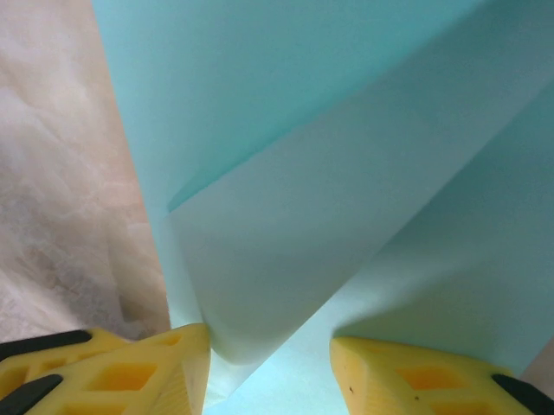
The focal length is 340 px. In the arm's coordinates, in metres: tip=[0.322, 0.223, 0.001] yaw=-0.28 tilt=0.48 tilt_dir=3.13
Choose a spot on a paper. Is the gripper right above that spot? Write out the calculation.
Paper: at (329, 199)
Where the gripper would land: (279, 339)
Error right in the picture ≈ 0.010 m
Error up in the picture ≈ 0.048 m
Picture right, in the arm's axes = (cos(yaw), sin(yaw)) = (cos(-0.28), sin(-0.28)) = (0.961, -0.276)
Picture up, in the arm's axes = (-sin(yaw), cos(yaw)) = (0.276, 0.961)
Move = error right × picture right + error up × picture up = 0.010 × (0.961, -0.276) + 0.048 × (0.276, 0.961) = (0.023, 0.043) m
New position = tip + move = (0.322, 0.223) + (0.023, 0.043) = (0.345, 0.266) m
Length of the move = √(0.023² + 0.043²) = 0.049 m
Lined up (within 0.02 m)? 0.049 ≥ 0.02, so no
